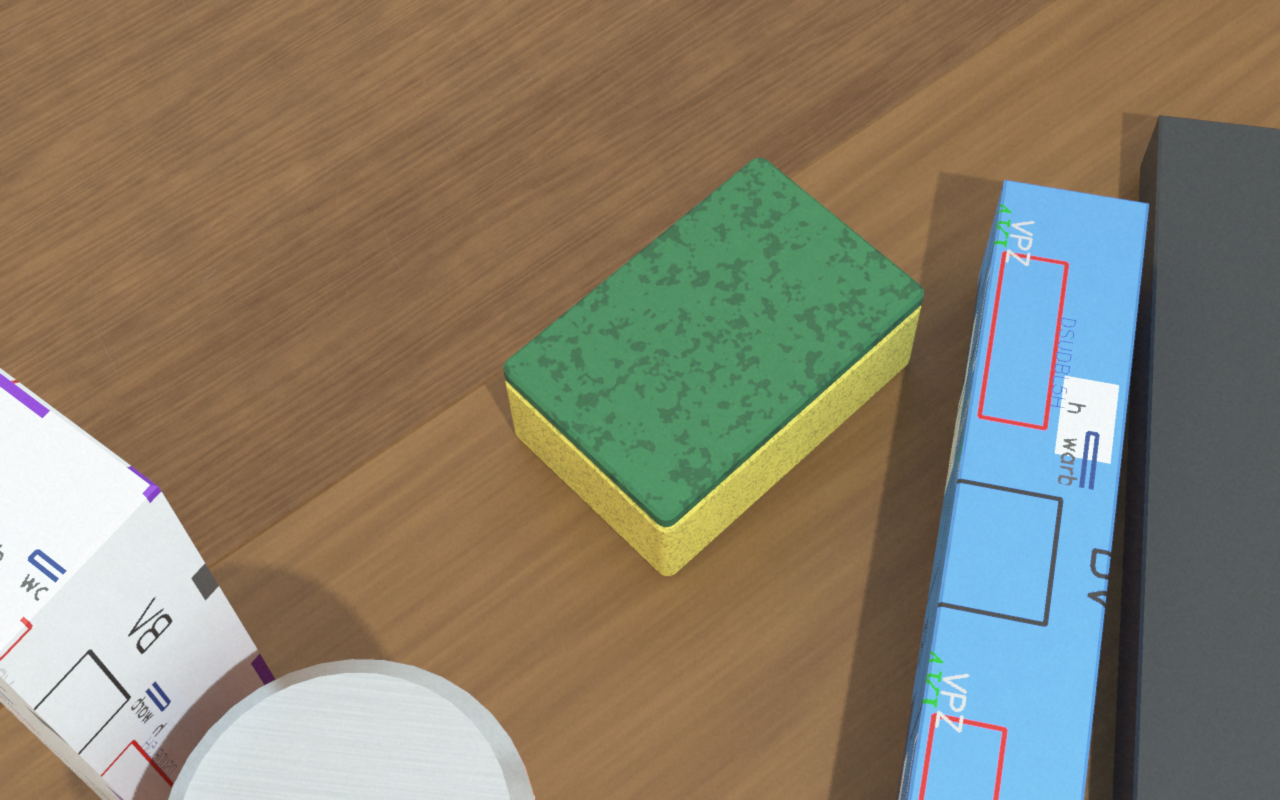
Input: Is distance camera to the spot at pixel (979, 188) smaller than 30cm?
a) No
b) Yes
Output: a) No
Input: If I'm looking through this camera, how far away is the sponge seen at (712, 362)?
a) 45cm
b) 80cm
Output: a) 45cm
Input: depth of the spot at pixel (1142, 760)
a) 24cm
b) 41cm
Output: b) 41cm
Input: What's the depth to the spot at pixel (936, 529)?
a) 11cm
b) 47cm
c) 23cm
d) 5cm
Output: b) 47cm
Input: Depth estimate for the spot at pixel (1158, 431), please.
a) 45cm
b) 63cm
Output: a) 45cm
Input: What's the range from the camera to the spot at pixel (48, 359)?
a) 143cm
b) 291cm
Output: a) 143cm
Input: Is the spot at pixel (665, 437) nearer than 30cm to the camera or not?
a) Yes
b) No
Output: b) No
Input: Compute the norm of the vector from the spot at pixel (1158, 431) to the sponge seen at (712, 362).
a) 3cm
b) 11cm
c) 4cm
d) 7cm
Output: b) 11cm
